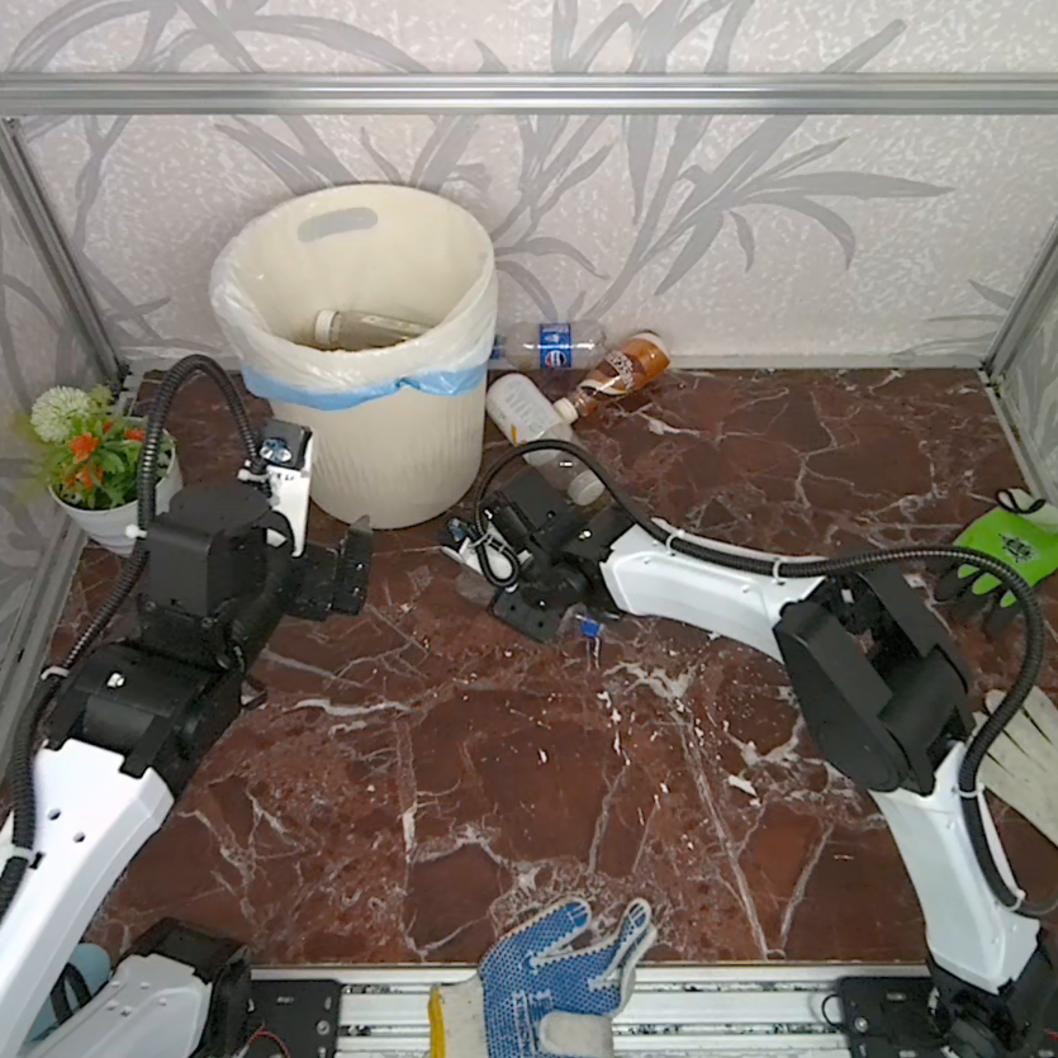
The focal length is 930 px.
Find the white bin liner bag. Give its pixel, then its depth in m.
(322, 297), 1.071 m
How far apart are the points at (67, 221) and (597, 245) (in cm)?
63.1
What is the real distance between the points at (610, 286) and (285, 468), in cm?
67.3
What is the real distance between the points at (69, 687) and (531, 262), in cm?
79.6
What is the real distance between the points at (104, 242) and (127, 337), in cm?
15.2
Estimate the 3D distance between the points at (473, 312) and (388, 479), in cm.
21.9
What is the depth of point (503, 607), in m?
0.90
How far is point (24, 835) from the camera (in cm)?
45.6
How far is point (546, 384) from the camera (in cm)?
122.5
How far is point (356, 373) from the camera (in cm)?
84.4
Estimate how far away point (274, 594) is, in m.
0.62
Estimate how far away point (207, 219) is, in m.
1.11
